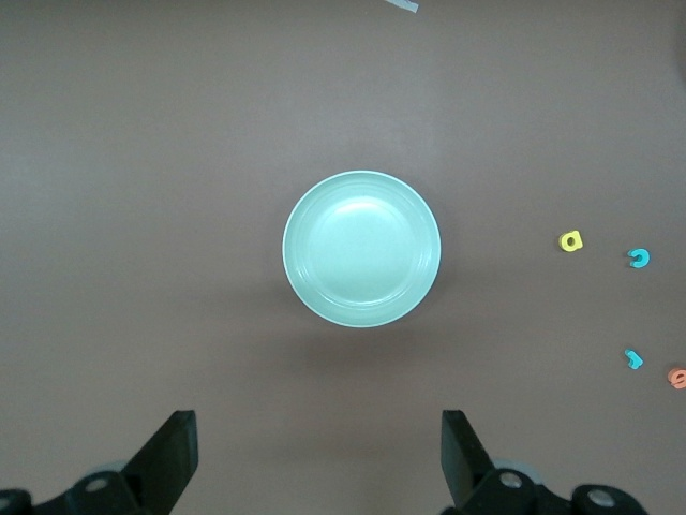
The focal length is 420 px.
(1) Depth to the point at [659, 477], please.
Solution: 576 millimetres
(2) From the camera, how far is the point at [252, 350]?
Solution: 564 millimetres
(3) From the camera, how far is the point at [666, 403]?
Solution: 561 millimetres
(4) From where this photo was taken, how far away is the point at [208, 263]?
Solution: 550 millimetres
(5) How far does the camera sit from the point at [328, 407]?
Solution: 573 millimetres
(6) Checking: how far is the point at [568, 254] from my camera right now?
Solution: 536 millimetres
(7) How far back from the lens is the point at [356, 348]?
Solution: 560 millimetres
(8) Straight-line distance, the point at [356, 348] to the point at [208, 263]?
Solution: 227 millimetres
